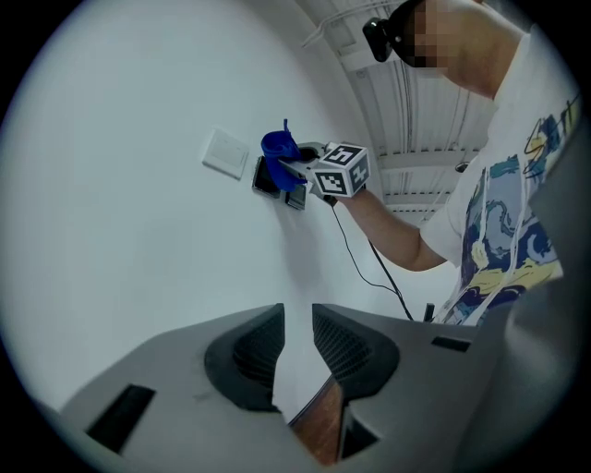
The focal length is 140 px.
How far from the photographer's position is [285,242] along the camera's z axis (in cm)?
41.6

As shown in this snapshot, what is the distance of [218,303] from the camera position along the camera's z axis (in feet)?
0.825

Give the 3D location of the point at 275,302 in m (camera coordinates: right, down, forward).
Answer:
(-0.061, 0.193, 0.376)

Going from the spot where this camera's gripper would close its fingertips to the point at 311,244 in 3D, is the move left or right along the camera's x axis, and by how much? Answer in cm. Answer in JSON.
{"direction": "right", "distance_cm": 4.8}

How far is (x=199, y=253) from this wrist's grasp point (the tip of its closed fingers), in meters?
0.227

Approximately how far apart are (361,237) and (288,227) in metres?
0.864

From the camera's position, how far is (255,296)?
32.5cm

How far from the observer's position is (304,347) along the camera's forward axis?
47.2 centimetres

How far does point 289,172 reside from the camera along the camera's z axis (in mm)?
335

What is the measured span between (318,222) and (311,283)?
0.246 metres

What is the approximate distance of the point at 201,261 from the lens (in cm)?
23.3

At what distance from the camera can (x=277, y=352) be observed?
95 millimetres

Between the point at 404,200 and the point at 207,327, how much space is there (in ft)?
13.317

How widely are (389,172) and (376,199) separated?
8.223 feet

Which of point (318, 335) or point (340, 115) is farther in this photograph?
point (340, 115)

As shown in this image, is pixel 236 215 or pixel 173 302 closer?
pixel 173 302

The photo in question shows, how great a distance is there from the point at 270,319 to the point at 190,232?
0.747 feet

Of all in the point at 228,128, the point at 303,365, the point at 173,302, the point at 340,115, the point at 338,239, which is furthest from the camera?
the point at 340,115

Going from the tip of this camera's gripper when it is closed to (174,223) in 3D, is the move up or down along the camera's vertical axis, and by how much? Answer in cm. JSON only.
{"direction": "up", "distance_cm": 7.5}

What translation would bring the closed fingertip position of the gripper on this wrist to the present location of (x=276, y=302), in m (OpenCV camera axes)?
(-0.067, 0.142, 0.269)

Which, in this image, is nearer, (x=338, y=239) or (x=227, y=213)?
(x=227, y=213)

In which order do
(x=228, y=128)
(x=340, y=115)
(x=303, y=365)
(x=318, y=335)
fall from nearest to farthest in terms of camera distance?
(x=318, y=335) < (x=228, y=128) < (x=303, y=365) < (x=340, y=115)

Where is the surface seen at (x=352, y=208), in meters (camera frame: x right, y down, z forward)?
(0.136, -0.067, 0.325)

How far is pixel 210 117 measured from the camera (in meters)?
0.217

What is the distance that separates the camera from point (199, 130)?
206 millimetres

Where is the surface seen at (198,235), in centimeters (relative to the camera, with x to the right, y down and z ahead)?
(-18.5, -0.1, 22.9)

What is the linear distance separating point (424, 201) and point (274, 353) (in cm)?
402.6
